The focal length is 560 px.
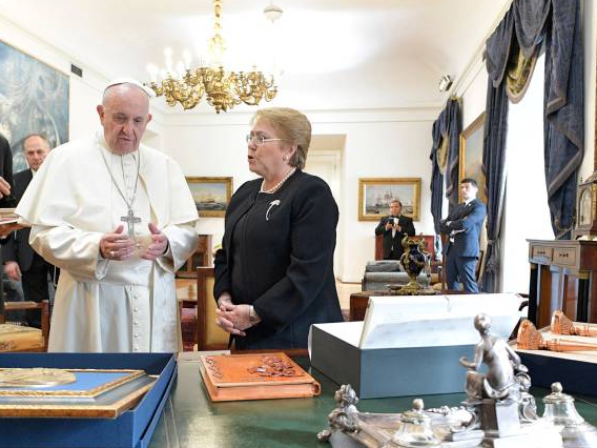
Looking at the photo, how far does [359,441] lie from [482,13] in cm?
842

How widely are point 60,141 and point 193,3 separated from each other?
3.32 metres

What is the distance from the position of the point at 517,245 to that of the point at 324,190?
5952mm

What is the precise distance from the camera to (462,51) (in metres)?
10.2

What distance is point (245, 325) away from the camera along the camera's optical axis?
2153 mm

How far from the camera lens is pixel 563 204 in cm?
501

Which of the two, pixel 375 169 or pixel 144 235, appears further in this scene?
pixel 375 169

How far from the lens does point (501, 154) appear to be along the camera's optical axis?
24.2 ft

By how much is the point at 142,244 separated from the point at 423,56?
1150 centimetres

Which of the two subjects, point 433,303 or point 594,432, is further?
point 433,303

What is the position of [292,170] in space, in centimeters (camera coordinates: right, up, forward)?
(-3, 23, 244)

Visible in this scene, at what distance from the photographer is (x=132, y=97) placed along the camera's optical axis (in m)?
2.37

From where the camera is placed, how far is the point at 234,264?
7.88 feet

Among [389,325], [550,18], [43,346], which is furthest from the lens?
[550,18]

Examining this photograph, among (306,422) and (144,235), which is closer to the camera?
(306,422)

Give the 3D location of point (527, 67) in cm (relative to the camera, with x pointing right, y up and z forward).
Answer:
(237, 162, 617)

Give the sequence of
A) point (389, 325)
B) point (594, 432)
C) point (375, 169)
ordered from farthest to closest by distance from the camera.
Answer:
point (375, 169)
point (389, 325)
point (594, 432)

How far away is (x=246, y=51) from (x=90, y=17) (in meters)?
3.31

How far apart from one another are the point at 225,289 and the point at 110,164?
0.81m

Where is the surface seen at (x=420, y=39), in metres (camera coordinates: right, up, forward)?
(2.42, 3.68, 11.66)

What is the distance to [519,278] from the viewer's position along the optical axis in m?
7.60

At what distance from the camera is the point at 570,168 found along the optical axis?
482 centimetres

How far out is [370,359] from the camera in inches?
50.0
